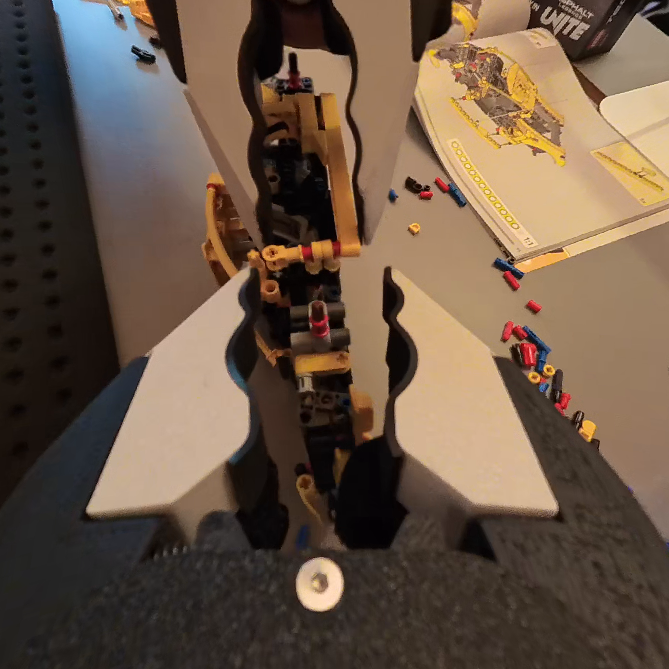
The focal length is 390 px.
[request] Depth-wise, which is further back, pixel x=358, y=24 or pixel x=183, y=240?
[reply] pixel x=183, y=240
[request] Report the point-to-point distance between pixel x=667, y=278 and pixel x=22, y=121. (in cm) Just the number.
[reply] 53.3
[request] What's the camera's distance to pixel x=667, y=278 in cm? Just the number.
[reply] 31.6
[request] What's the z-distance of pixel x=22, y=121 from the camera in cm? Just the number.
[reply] 30.4
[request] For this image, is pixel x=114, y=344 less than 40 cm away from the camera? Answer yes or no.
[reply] yes
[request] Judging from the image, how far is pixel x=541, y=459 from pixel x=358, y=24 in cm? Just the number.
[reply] 13.4
